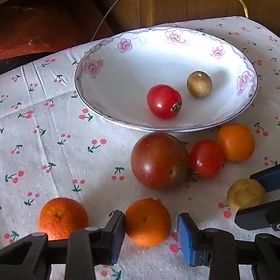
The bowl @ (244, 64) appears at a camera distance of 23.8cm.
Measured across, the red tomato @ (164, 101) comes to 3.3cm.
